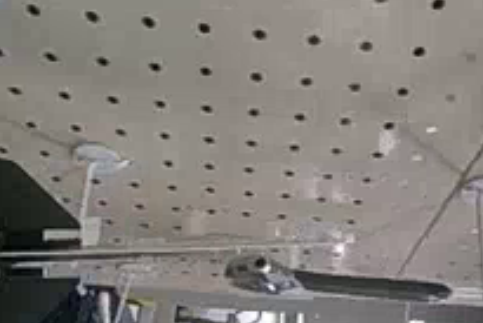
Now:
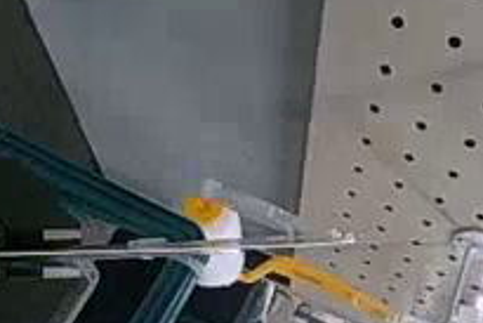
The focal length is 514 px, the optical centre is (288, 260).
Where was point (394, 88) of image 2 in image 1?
out of view
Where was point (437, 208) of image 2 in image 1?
[36, 135]
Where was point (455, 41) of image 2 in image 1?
out of view
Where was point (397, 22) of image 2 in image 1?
out of view
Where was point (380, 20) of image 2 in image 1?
out of view
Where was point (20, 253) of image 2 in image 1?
on the gripper
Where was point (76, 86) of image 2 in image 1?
out of view
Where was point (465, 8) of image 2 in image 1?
out of view
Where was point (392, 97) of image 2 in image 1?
out of view
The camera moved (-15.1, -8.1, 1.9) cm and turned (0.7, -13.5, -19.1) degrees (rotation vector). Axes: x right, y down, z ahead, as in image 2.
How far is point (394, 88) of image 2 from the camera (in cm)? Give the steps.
Match in image 1: out of view, so can't triangulate
Estimated depth ≈ 28.0 cm
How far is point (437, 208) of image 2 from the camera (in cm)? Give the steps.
Match in image 1: (36, 135)
Lens distortion: small
With the camera's turn undone = (36, 135) rotated by (-0.7, 13.5, 19.1) degrees = (220, 99)
Parallax in x = 220 − 437 = -217 px
Pixels from centre = 220 − 288 = -68 px
Depth = (focal length × move right − pixels from centre × move ahead) ÷ parallax = (514 × (-15.1) − (-68) × 1.9) ÷ (-217) = (-7761.4 − (-129.2)) ÷ (-217) = -7632.2 ÷ (-217) = 35.2 cm
